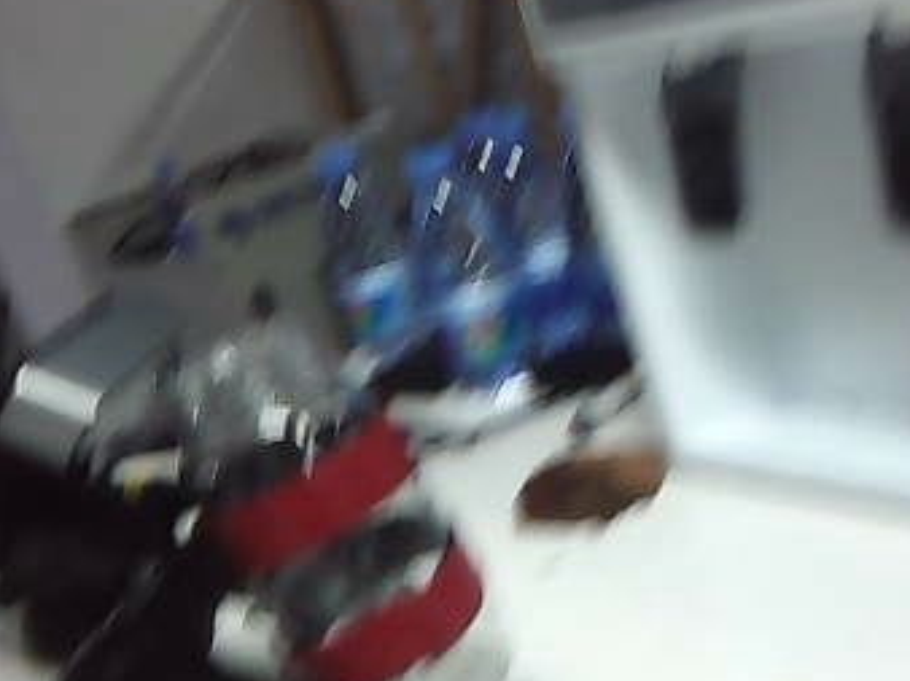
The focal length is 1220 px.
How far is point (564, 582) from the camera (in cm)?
54.0
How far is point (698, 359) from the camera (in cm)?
58.9
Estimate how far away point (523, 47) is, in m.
2.143
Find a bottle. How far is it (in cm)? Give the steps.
Position in the image: (364, 240)
Opposite edges: (352, 141), (377, 350)
Size in pixels = √((377 - 352)² + (350 - 141)²) = 210 px
True size ≈ 15.3 cm
Distance = focal length · true size / size in pixels = 1220 · 15.3 / 210 = 88.9 cm
